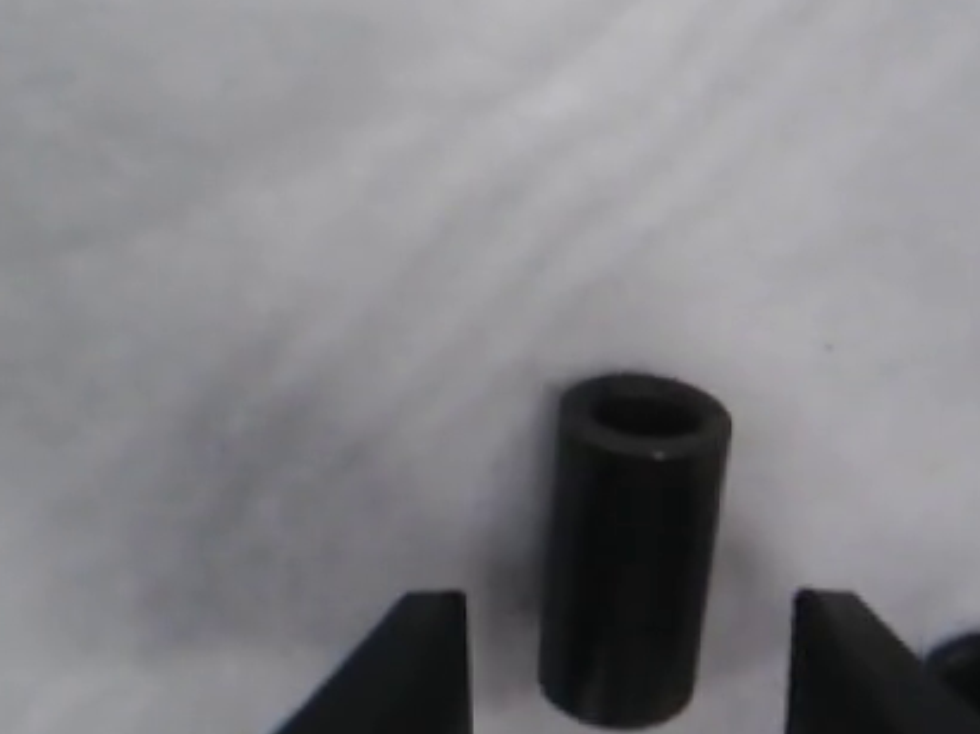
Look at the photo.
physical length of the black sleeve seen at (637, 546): 36 mm
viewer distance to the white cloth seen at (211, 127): 103 mm
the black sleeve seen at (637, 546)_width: 17 mm
